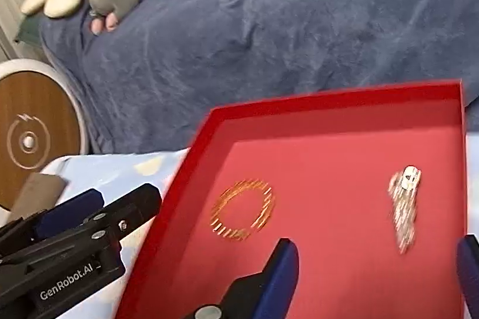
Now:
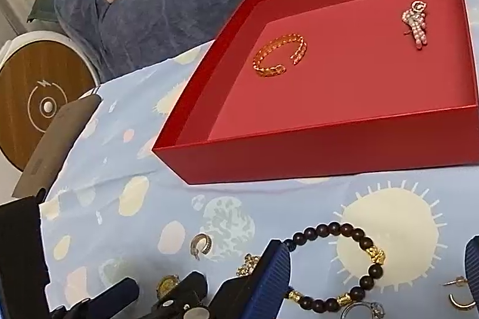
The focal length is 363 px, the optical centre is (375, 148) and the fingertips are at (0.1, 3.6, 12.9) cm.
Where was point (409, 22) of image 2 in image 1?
[396, 201]
